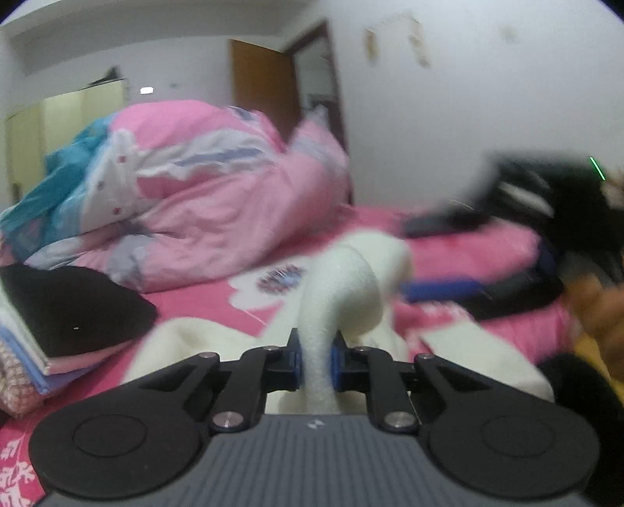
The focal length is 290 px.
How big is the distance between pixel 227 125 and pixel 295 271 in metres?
0.510

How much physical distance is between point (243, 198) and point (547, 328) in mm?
682

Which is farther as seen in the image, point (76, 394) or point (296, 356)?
point (76, 394)

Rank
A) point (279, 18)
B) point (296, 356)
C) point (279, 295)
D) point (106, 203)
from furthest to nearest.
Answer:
point (279, 18), point (106, 203), point (279, 295), point (296, 356)

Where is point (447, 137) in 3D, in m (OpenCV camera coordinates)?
(0.726, -0.718, 1.358)

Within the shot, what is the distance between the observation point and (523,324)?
0.320m

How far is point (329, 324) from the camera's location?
5.00 inches

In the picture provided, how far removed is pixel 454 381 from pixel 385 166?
6.297 feet

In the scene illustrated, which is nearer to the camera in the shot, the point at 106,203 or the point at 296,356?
the point at 296,356

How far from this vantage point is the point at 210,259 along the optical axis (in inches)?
24.95

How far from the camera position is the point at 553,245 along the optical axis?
14.3 centimetres

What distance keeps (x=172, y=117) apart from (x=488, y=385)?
0.915 metres

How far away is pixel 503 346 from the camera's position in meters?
0.279

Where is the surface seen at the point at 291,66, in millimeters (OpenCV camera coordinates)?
(-209, -2011, 2385)

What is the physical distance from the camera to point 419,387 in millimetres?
86

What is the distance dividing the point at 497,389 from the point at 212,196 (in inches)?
29.40

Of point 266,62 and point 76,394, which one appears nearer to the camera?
point 76,394

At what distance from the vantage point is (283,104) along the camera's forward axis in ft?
8.107

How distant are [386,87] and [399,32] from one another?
1.292 feet

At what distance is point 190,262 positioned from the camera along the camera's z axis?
627mm

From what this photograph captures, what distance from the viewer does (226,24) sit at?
6.795 feet

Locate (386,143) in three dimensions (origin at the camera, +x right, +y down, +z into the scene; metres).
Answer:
(0.472, -0.816, 1.730)

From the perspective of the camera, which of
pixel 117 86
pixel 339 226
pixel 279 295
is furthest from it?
pixel 117 86
